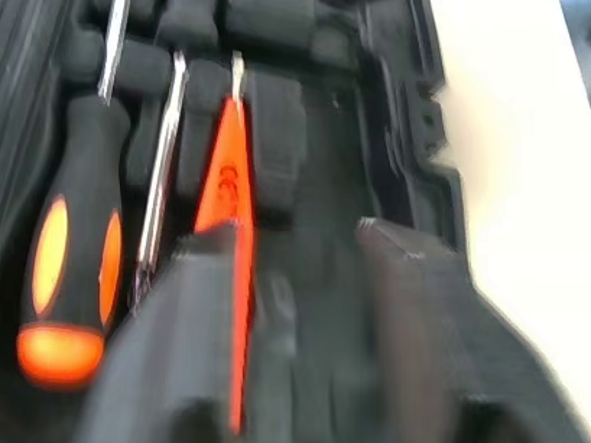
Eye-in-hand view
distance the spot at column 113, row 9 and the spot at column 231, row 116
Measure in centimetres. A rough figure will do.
6
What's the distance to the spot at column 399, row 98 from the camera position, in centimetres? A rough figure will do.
21
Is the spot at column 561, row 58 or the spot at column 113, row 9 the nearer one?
spot at column 113, row 9
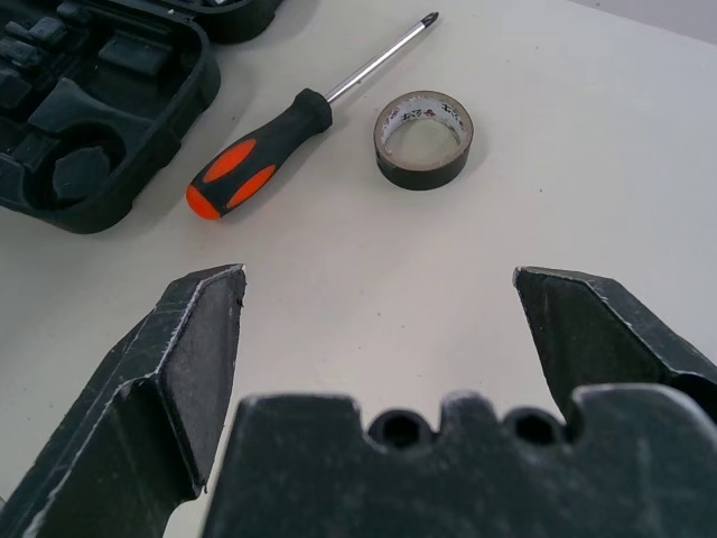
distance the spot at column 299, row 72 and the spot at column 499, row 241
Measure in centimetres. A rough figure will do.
16
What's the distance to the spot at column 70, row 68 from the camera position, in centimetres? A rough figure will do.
28
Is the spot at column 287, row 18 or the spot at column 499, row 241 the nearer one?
spot at column 499, row 241
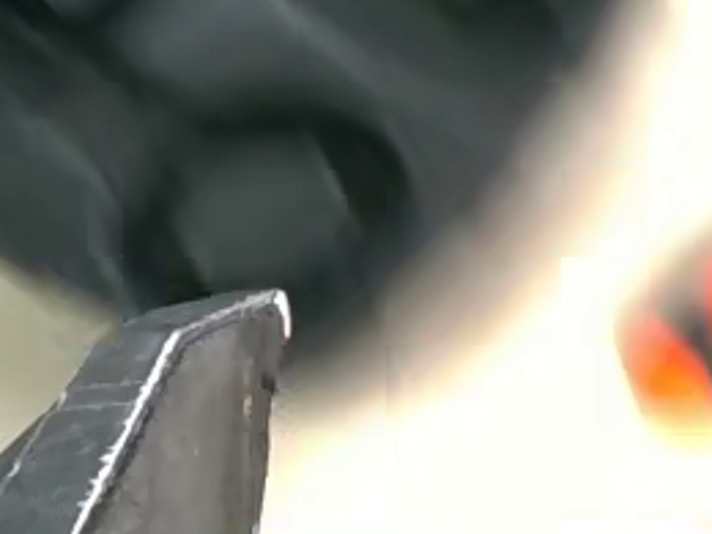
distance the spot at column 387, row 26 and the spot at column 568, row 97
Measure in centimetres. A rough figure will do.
4
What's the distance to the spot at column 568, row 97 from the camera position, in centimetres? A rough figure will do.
24
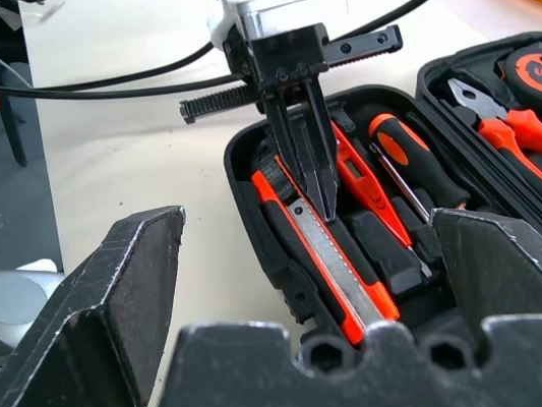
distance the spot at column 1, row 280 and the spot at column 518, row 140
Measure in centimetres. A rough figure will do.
45
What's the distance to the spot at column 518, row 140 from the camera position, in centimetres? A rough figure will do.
26
